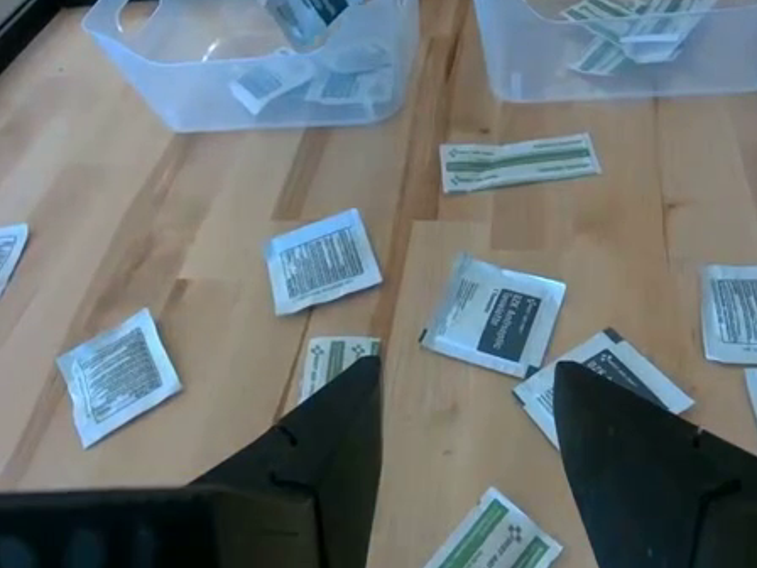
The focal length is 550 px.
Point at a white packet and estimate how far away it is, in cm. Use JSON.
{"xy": [120, 376], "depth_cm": 27.3}
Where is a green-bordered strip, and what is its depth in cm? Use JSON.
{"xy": [455, 562], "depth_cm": 20.4}
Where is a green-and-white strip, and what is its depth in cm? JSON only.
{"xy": [499, 551], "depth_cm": 20.4}
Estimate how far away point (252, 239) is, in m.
0.32
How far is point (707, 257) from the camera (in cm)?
26.3
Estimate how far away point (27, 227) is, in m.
0.35
